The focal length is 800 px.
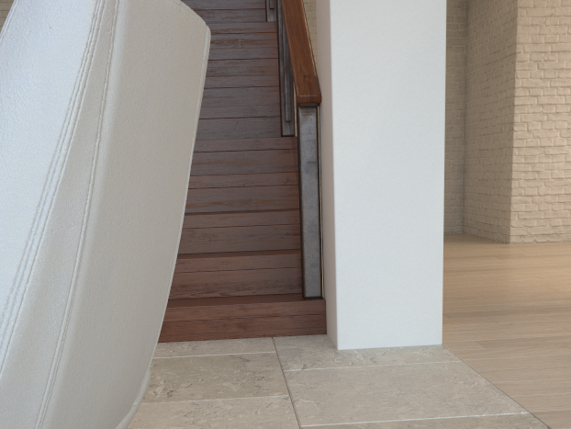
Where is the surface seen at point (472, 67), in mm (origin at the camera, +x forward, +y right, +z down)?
(8989, 1980, -1511)

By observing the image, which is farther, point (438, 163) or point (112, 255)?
point (438, 163)

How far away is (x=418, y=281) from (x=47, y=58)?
2.50 m

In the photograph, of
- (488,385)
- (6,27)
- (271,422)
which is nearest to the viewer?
(6,27)

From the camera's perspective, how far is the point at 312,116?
3.67m

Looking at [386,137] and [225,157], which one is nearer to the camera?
[386,137]

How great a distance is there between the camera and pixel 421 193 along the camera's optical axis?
130 inches

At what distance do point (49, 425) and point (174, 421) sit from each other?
4.33 ft

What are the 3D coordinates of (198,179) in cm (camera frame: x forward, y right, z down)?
(433, -45, -17)

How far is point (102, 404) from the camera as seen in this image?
126 centimetres

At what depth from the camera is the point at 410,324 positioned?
3.33 meters

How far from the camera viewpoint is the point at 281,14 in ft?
15.3

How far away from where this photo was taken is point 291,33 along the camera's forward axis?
3960mm

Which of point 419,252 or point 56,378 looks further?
point 419,252

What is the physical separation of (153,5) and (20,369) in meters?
0.51

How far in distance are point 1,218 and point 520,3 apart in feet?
24.0

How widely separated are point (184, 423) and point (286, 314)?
52.5 inches

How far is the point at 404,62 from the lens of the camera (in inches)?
129

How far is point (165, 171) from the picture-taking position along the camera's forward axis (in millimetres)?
1281

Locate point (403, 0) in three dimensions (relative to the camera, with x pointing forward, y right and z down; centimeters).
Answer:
(327, 45, -79)

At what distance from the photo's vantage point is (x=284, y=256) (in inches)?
153

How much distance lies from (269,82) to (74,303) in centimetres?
411

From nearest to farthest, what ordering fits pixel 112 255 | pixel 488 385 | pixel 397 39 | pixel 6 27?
pixel 6 27, pixel 112 255, pixel 488 385, pixel 397 39
